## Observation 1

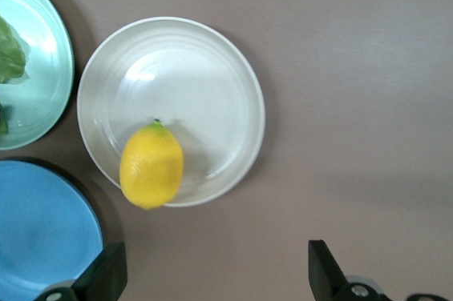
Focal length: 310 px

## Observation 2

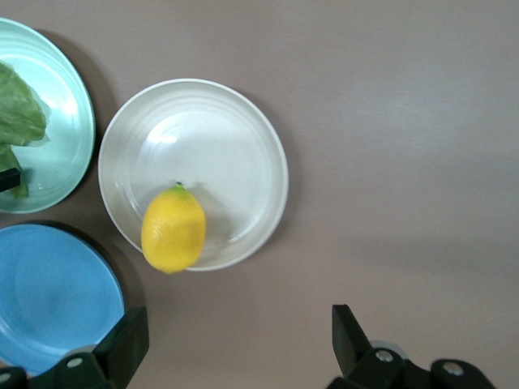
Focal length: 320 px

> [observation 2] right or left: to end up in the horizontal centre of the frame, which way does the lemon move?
right
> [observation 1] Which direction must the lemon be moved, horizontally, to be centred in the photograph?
right
